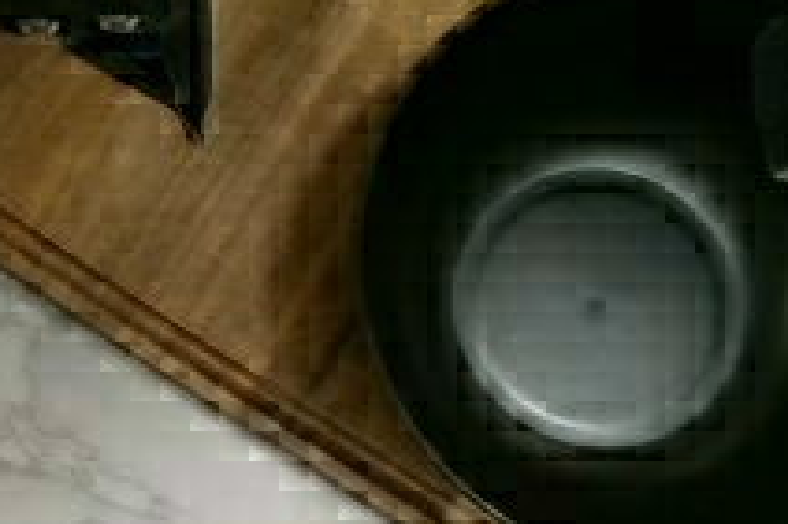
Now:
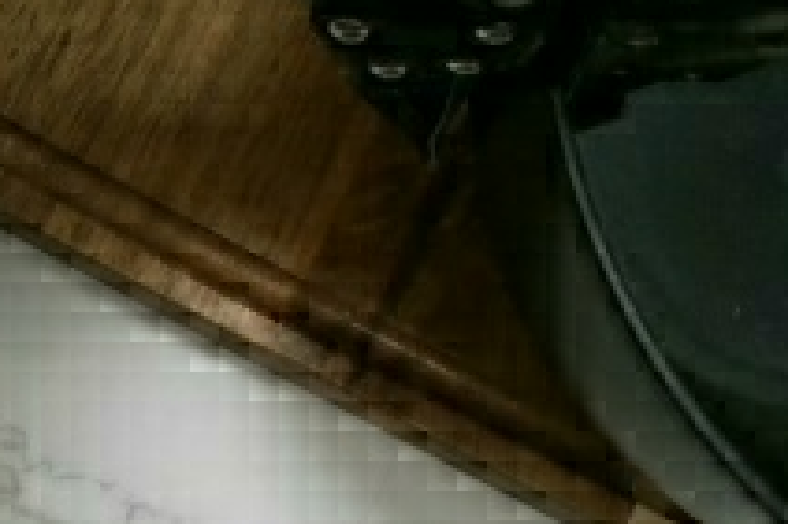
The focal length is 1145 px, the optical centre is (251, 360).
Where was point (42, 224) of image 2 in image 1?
[114, 335]
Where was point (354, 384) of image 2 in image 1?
[284, 440]
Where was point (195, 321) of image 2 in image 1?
[196, 396]
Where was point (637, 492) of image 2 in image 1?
[448, 521]
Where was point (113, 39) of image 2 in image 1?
[165, 233]
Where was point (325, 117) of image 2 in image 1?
[282, 284]
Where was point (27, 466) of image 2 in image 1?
[98, 470]
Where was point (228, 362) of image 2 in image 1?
[214, 421]
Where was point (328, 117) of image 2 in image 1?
[284, 284]
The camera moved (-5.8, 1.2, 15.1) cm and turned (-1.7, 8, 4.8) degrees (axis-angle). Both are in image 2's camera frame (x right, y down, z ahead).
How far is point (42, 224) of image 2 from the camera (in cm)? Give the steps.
Same point in image 1: (114, 335)
Lens distortion: small
Without the rotation = (114, 335) rotated by (1.7, -8, -4.8) degrees = (-55, 319)
Disparity in x = -55 - 42 = -97 px
Pixels from centre = -55 - 251 = -306 px
Depth = (focal length * move right - pixels from centre * move ahead) / disparity = (1145 * (-5.8) - (-306) * 15.1) / (-97) = (-6641 - (-4620.6)) / (-97) = -2020.4 / (-97) = 20.8 cm
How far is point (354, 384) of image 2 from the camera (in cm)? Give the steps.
Same point in image 1: (284, 440)
Lens distortion: small
Without the rotation = (284, 440) rotated by (1.7, -8, -4.8) degrees = (129, 410)
Disparity in x = 129 - 354 = -225 px
Pixels from centre = 129 - 251 = -122 px
Depth = (focal length * move right - pixels from centre * move ahead) / disparity = (1145 * (-5.8) - (-122) * 15.1) / (-225) = (-6641 - (-1842.2)) / (-225) = -4798.8 / (-225) = 21.3 cm
